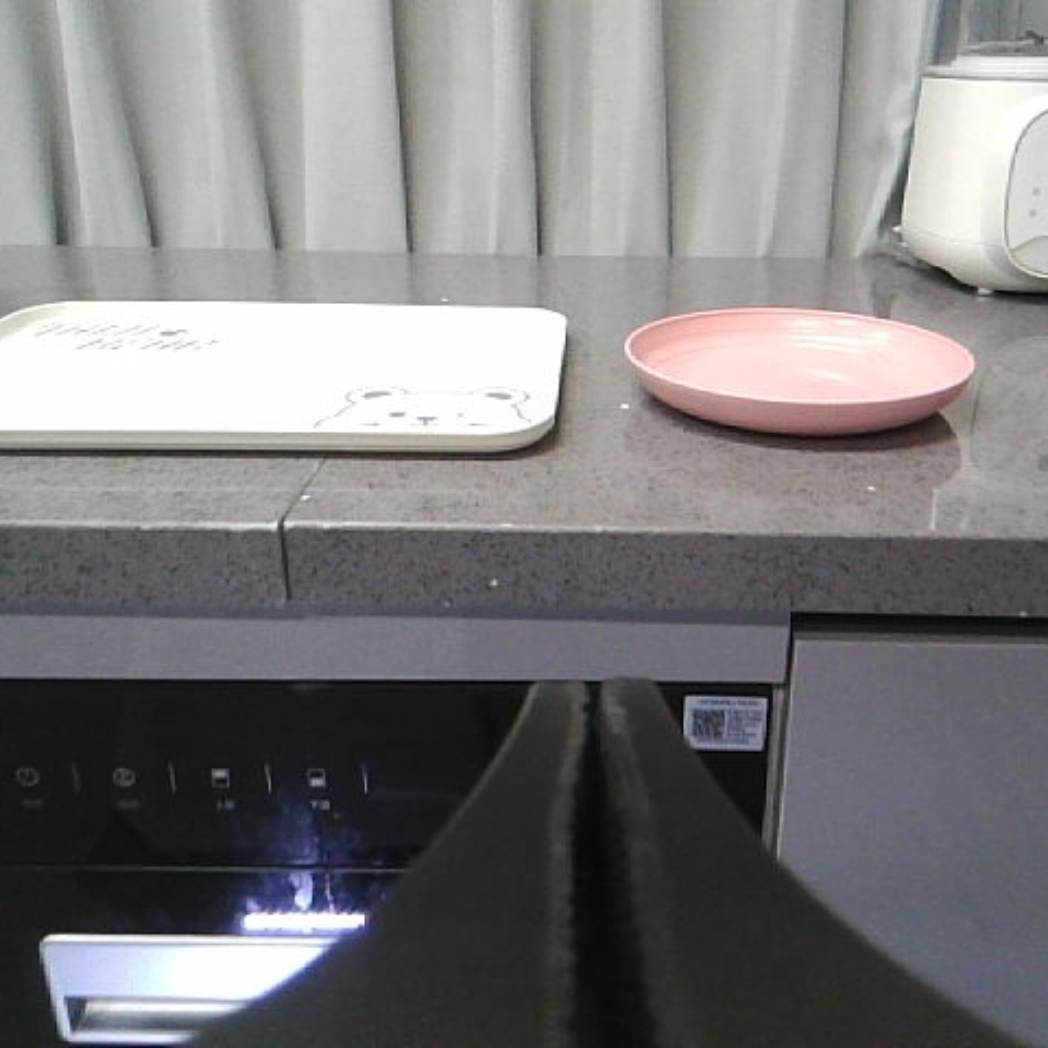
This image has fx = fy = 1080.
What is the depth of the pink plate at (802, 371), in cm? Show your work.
Actual span ≈ 18.5 cm
Edge pixels: (638, 371), (972, 371)
Span in the image = 972 − 638 = 334 px
Distance = focal length × actual span / span in the image = 1080 × 18.5 / 334 = 59.8 cm
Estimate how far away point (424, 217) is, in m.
1.055
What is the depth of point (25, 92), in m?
1.016
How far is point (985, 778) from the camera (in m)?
0.518
